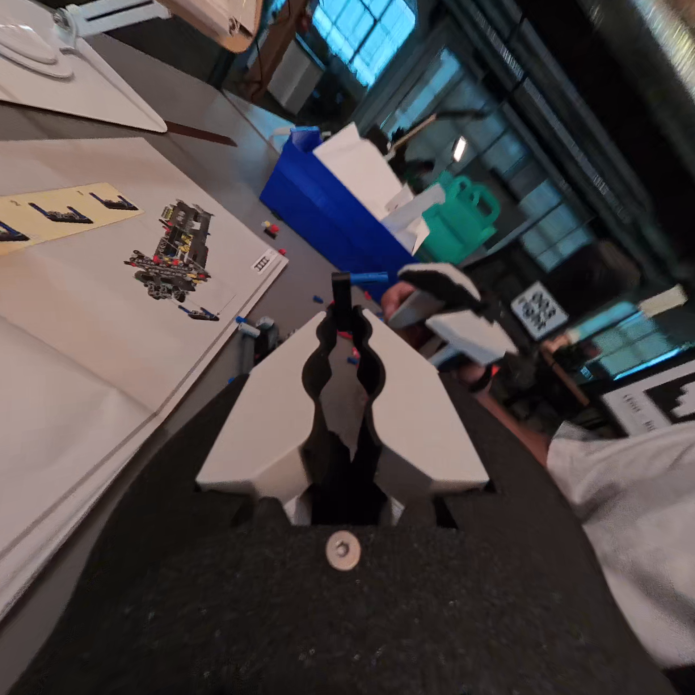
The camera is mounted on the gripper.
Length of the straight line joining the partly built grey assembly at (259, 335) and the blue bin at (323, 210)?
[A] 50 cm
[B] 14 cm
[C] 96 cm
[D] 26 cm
[D] 26 cm
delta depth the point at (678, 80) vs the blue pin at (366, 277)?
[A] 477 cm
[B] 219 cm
[B] 219 cm
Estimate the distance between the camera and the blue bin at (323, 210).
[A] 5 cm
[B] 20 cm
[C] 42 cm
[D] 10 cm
[C] 42 cm
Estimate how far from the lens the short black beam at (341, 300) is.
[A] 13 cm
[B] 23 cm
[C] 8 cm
[A] 13 cm
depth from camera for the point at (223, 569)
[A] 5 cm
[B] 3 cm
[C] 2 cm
[A] 5 cm
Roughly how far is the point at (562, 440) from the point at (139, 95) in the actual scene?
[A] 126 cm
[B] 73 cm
[B] 73 cm
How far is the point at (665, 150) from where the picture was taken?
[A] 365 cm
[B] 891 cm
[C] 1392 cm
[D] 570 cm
[A] 365 cm
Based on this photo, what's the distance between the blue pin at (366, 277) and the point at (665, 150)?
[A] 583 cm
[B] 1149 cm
[A] 583 cm
